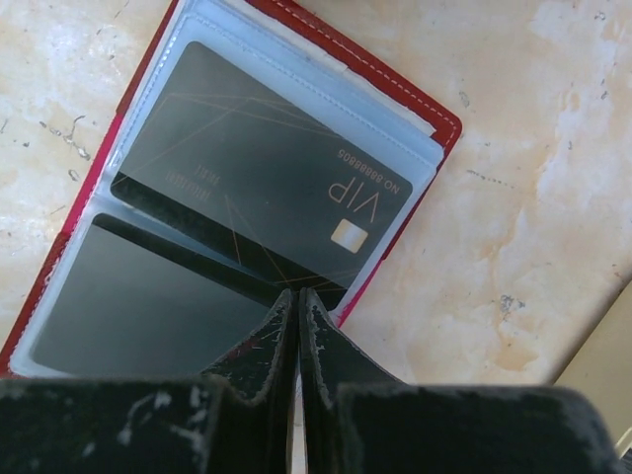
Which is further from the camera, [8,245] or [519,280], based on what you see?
[519,280]

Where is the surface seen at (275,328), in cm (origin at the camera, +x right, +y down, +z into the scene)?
(-1.0, 2.2, 10.5)

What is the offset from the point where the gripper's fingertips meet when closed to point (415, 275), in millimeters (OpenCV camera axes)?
(45, -6, 21)

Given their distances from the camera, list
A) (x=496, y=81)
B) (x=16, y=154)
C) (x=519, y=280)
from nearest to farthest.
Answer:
(x=16, y=154) < (x=496, y=81) < (x=519, y=280)

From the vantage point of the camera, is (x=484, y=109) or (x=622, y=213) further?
(x=622, y=213)

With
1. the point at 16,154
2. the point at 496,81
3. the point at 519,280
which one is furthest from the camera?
the point at 519,280

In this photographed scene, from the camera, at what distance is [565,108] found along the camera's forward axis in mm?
163

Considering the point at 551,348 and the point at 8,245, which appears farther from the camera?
the point at 551,348

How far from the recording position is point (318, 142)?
138mm

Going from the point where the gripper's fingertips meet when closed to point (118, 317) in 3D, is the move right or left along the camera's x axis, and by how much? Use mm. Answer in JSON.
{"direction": "left", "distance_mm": 59}

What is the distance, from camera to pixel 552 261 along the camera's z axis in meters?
0.179

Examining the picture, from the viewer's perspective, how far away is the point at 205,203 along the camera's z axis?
137mm

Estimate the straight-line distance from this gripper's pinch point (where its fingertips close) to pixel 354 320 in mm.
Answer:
32

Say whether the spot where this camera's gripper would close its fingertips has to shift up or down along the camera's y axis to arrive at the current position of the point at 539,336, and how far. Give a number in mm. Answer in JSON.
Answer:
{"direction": "down", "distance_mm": 22}

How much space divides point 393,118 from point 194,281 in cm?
8.5

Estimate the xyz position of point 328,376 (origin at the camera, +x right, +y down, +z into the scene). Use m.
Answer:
(0.002, 0.025, 0.077)

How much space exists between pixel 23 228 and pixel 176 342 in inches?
2.48

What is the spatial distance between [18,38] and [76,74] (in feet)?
0.060

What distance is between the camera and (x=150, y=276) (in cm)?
13.7

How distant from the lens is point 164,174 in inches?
5.21

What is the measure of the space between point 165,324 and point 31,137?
0.073 m

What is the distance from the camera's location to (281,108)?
0.439ft

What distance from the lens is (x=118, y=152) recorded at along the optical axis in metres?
0.129

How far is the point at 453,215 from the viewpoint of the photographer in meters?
0.166

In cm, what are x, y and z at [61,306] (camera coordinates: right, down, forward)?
(-8.1, 2.2, 13.4)

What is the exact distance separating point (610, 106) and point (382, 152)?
99 mm

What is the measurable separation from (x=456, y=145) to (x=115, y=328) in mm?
136
